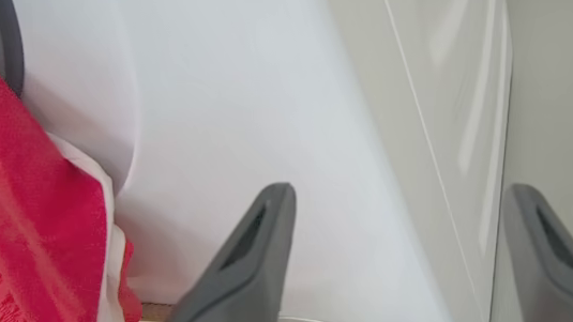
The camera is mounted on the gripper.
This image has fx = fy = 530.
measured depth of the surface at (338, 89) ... 0.206 metres.
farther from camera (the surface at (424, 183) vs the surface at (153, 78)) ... The surface at (424, 183).
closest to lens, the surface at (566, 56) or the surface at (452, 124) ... The surface at (452, 124).
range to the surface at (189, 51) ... 0.218 metres.
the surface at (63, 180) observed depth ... 0.314 metres.
